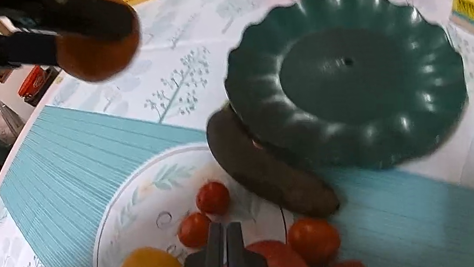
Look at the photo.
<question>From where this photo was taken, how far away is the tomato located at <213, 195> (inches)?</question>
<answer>8.2 inches</answer>
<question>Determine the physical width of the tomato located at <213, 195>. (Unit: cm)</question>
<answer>2.7 centimetres</answer>
